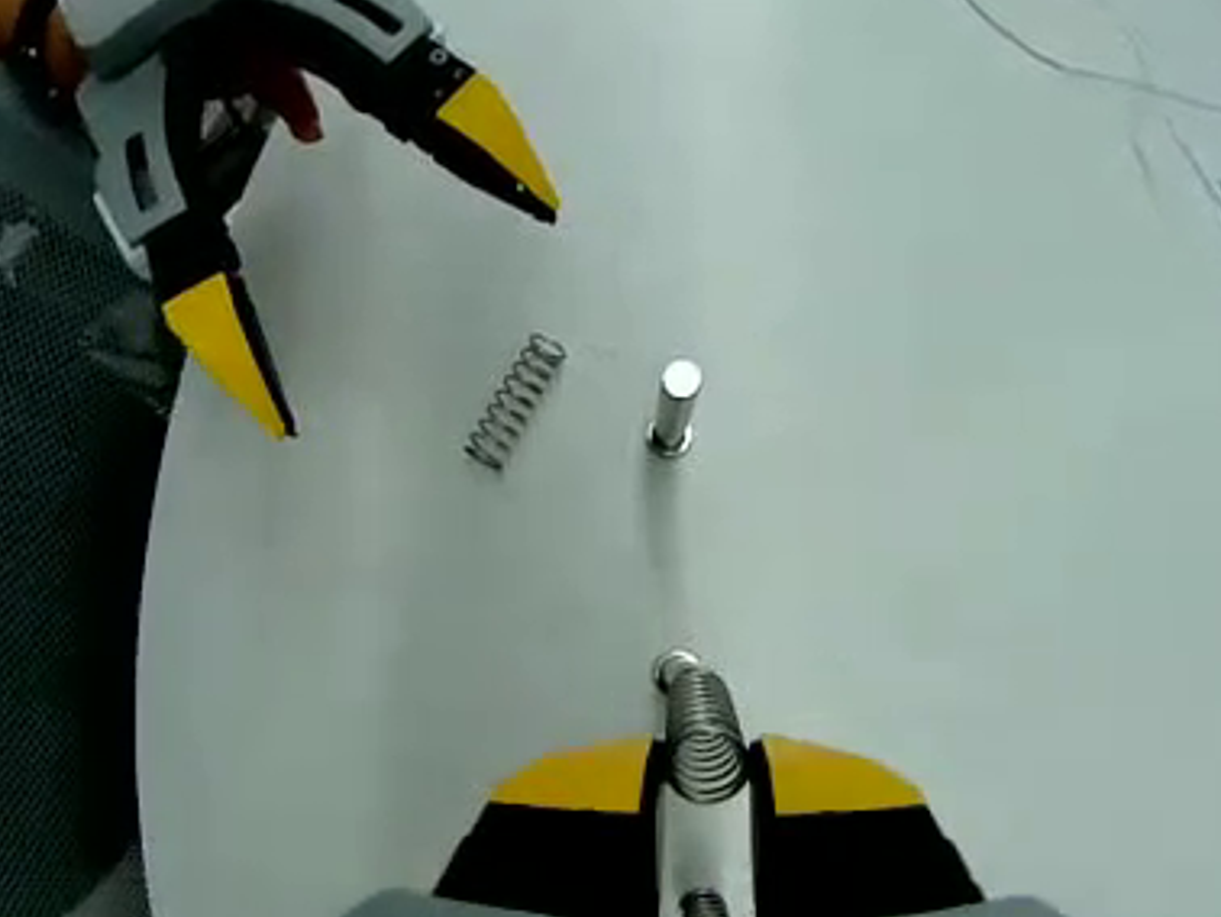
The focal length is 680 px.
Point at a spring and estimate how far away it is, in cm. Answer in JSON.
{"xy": [508, 411], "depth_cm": 24.9}
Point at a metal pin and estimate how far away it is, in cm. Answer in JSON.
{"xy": [679, 379], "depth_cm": 20.0}
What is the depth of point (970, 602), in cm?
24.8
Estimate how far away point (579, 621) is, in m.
0.229
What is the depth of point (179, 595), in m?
0.208
